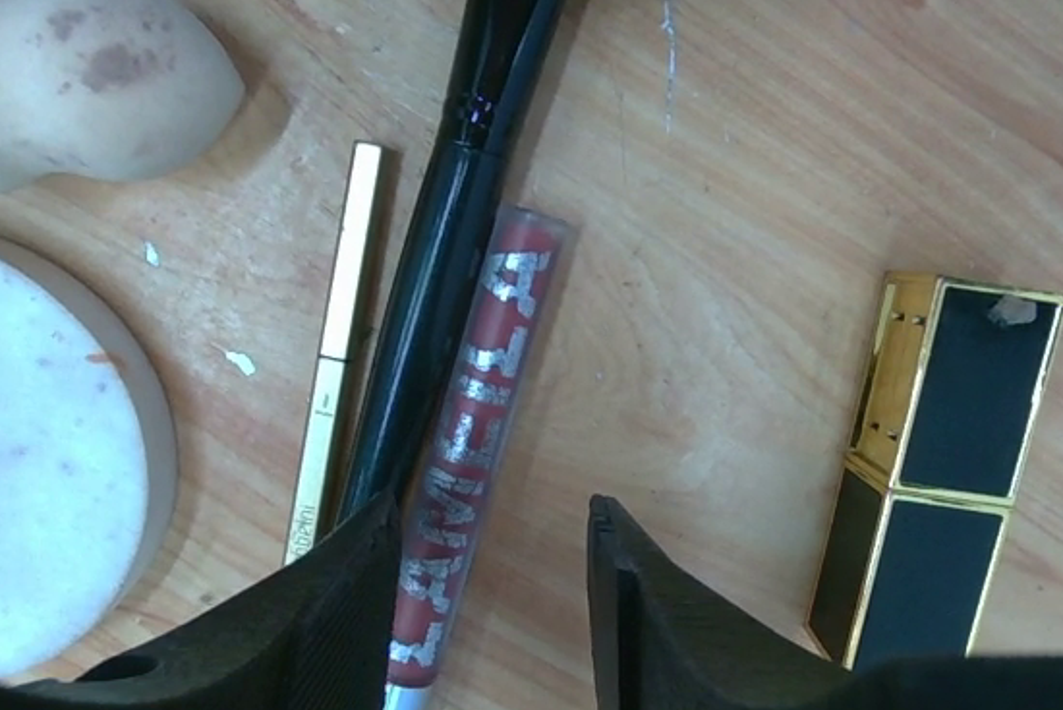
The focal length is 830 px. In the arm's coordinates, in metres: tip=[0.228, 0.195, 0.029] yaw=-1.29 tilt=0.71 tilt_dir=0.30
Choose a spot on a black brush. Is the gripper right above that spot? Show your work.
Black brush: at (431, 298)
Spot straight below the gripper: (500, 495)
Gap right in the picture ≈ -0.011 m
Gap up in the picture ≈ 0.038 m
Picture right, in the arm's axes = (cos(yaw), sin(yaw)) = (cos(-1.29), sin(-1.29)) = (0.277, -0.961)
Picture up, in the arm's axes = (-sin(yaw), cos(yaw)) = (0.961, 0.277)
Move = gap right * picture right + gap up * picture up = -0.011 * (0.277, -0.961) + 0.038 * (0.961, 0.277) = (0.033, 0.021) m
Target = tip + move = (0.228, 0.195) + (0.033, 0.021) = (0.261, 0.216) m
Length of the move = sqrt(0.033^2 + 0.021^2) = 0.039 m
Lined up (within 0.02 m)? 0.039 >= 0.02, so no
